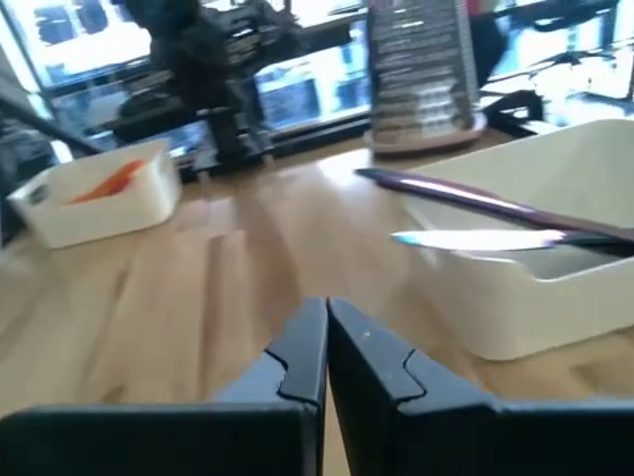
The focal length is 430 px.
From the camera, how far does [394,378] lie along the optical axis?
0.212ft

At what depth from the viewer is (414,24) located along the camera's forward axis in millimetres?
514

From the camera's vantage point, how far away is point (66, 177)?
615mm

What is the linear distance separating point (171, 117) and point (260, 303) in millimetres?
797

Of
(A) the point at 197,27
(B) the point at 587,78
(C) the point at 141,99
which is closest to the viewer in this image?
(A) the point at 197,27

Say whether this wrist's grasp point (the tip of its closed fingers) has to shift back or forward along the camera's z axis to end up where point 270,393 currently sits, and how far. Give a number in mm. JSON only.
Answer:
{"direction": "back", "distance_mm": 51}

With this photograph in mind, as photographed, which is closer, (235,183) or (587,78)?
(235,183)

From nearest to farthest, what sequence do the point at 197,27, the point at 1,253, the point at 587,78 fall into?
1. the point at 197,27
2. the point at 1,253
3. the point at 587,78

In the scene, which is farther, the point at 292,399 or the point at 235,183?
the point at 235,183

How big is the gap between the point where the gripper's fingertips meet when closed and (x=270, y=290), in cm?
27.3

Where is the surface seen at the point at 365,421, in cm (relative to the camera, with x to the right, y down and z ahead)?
(0.8, 3.1, 7.3)

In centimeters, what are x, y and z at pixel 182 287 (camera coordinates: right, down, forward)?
(-13.2, 4.9, 40.9)

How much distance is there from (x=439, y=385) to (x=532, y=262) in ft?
1.009

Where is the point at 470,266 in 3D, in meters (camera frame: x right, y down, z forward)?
(0.083, 0.016, 0.237)

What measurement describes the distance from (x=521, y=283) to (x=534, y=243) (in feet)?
0.175

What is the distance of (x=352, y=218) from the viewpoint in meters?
0.464

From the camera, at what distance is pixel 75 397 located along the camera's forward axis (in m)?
0.303

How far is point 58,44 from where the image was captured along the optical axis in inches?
122.59

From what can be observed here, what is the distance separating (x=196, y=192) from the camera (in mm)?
633

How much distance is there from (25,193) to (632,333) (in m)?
0.660

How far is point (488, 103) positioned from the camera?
0.609 metres

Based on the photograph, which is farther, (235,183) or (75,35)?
(75,35)

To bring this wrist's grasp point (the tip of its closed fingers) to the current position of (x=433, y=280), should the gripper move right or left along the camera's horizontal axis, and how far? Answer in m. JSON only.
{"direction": "right", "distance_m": 0.076}

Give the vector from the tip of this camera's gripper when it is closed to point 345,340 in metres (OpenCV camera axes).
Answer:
(0.002, 0.001, -0.027)

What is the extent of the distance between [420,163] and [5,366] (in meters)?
0.500

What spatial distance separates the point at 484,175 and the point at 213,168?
440 millimetres

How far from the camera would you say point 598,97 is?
2.821m
